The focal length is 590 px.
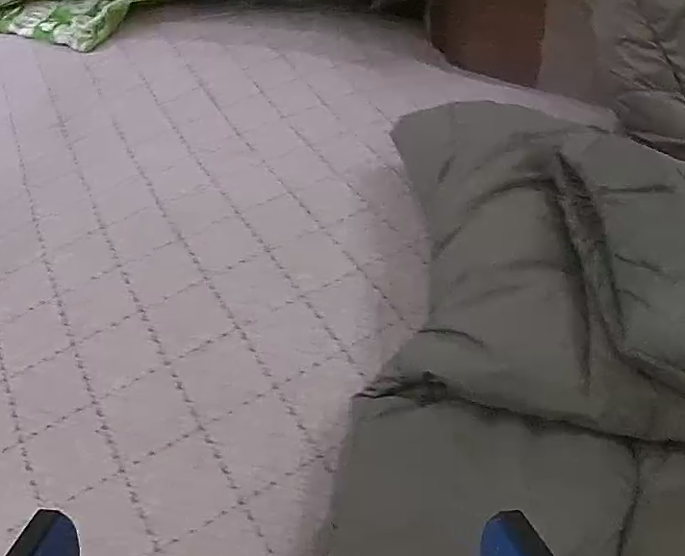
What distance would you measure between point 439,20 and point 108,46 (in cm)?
30.5

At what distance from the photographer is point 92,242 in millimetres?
295

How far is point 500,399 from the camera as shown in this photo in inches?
7.62

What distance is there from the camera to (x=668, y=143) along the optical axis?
0.340m

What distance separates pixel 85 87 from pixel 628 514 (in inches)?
17.68

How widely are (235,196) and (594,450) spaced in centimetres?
22.9

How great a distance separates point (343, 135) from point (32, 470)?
27.8 cm

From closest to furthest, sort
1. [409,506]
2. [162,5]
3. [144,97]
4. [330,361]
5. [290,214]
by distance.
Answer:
1. [409,506]
2. [330,361]
3. [290,214]
4. [144,97]
5. [162,5]

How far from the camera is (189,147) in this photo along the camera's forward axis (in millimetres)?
363

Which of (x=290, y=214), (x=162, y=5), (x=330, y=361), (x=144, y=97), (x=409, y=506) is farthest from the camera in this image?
(x=162, y=5)

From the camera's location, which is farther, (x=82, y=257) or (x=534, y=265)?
(x=82, y=257)

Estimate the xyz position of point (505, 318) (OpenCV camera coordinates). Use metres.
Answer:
(0.057, 0.013, 0.203)

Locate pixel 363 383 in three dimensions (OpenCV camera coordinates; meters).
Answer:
(0.009, 0.043, 0.242)

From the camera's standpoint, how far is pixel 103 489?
19.6cm

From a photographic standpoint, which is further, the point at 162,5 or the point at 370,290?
the point at 162,5

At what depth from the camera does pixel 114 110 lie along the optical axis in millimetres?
396

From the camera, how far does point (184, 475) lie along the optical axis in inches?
8.03

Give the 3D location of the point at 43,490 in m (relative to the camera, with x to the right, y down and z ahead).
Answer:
(-0.112, 0.078, 0.192)

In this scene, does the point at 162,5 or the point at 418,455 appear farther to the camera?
the point at 162,5

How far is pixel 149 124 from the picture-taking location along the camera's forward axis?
1.251ft

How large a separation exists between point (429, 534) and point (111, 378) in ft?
0.480

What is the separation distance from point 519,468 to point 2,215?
307mm

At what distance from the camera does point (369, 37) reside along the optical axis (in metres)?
0.500
